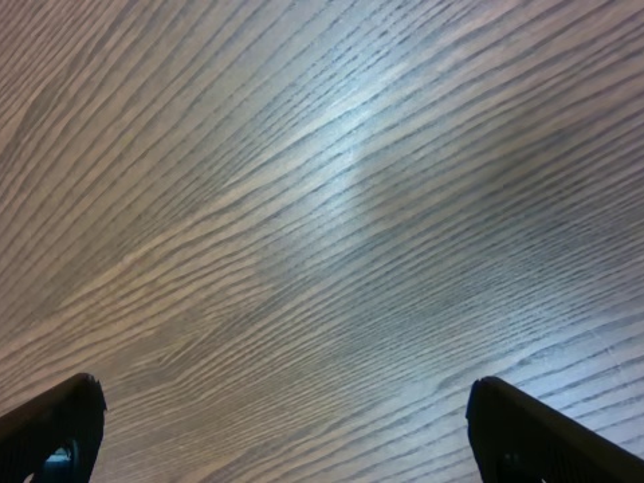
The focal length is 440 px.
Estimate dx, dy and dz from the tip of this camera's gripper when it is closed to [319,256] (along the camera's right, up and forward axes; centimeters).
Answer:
(0.7, 2.5, 16.3)

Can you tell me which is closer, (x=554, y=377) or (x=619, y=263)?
(x=619, y=263)

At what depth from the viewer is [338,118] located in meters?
0.23

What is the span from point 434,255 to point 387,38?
0.376ft

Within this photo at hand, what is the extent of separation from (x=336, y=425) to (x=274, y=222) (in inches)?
5.57

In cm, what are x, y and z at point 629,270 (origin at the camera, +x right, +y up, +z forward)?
(14.9, -1.4, 22.4)

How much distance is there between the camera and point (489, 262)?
23.7 centimetres

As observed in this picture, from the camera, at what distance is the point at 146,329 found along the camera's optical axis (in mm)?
302

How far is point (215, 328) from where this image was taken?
28.8 centimetres

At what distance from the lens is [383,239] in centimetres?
24.6

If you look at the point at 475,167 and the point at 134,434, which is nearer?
the point at 475,167

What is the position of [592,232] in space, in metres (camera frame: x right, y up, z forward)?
(0.131, 0.004, 0.223)

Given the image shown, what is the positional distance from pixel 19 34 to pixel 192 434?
0.30 metres

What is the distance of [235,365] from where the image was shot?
0.29 metres

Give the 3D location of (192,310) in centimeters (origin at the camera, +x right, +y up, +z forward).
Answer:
(-8.8, -4.7, 28.9)

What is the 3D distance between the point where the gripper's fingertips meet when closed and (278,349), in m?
0.19

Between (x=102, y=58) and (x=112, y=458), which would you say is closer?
(x=102, y=58)

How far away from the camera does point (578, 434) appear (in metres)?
0.07

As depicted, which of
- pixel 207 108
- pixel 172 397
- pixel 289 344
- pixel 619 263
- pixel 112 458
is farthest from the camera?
pixel 112 458

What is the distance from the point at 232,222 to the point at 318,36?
0.12 meters

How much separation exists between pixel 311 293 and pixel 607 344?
0.16 meters

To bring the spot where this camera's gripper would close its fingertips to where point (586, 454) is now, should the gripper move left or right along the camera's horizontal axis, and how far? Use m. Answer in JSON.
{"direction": "right", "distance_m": 0.045}

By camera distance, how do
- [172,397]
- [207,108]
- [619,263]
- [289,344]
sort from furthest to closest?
1. [172,397]
2. [289,344]
3. [207,108]
4. [619,263]

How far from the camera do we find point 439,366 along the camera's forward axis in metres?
0.26

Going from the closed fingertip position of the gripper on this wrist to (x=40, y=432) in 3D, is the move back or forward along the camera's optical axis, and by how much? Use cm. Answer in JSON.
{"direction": "back", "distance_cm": 2.7}

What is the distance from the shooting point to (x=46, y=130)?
0.28 m

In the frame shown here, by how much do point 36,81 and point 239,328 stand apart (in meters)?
0.21
